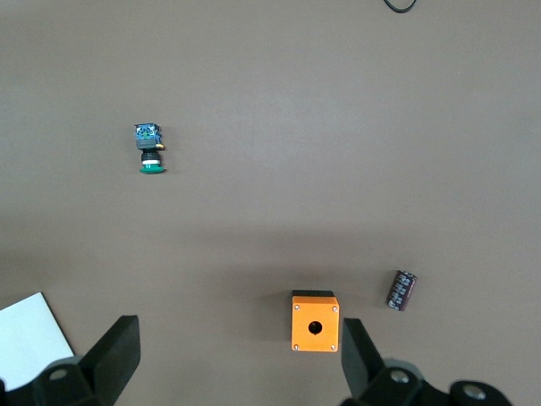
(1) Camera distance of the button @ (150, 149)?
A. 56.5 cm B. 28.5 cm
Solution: A
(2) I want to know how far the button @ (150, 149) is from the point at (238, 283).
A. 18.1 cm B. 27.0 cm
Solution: B
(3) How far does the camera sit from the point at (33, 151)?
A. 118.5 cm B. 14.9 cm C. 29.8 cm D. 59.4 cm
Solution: D
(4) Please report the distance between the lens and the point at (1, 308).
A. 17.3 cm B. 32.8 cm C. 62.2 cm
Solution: C
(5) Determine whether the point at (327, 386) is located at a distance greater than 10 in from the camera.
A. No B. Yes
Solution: B
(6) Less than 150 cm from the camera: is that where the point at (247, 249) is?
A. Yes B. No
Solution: A
